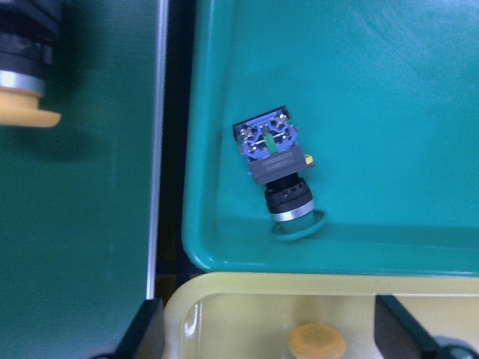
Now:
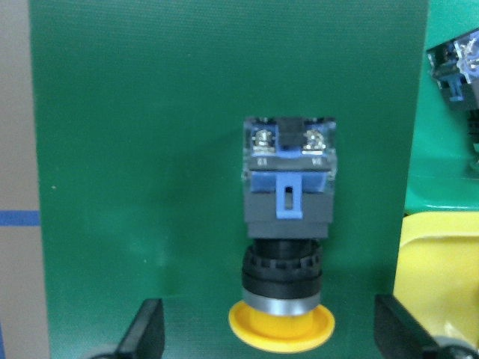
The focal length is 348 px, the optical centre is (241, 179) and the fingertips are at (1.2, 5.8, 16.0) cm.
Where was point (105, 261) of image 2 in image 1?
out of view
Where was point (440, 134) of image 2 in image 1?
[251, 198]
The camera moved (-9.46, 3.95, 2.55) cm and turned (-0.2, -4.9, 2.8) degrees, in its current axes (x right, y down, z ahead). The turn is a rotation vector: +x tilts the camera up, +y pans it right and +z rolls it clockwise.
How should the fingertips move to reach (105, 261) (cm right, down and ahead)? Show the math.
Same point in image 1: out of view, so can't triangulate
Depth ≈ 14.5 cm
Right of the camera = (x - centre x) × depth / focal length = (105 - 241) × 14.5 / 348 = -5.7 cm
Down from the camera = (y - centre y) × depth / focal length = (261 - 179) × 14.5 / 348 = 3.4 cm
From the fingertips = (right, down, depth) - fingertips = (-5.7, 3.4, 14.5) - (1.2, 5.8, 16.0) = (-6.9, -2.4, -1.5) cm
Is that point where the fingertips would close? no
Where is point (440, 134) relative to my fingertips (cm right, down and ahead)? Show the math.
Same point in image 1: (251, 198)
Lens distortion: small
Without the rotation = (251, 198) rotated by (0.2, 4.9, -2.8) degrees = (282, 196)
Parallax in x = 282 - 440 = -158 px
Pixels from centre = 282 - 241 = 41 px
Depth = (focal length × move right - pixels from centre × move ahead) / parallax = (348 × (-9.46) - 41 × 2.55) / (-158) = (-3292.08 - 104.55) / (-158) = -3396.63 / (-158) = 21.5 cm
Right of the camera = (x - centre x) × depth / focal length = (440 - 241) × 21.5 / 348 = 12.3 cm
Down from the camera = (y - centre y) × depth / focal length = (134 - 179) × 21.5 / 348 = -2.8 cm
From the fingertips = (right, down, depth) - fingertips = (12.3, -2.8, 21.5) - (1.2, 5.8, 16.0) = (11.1, -8.6, 5.5) cm
Is that point where the fingertips would close? no
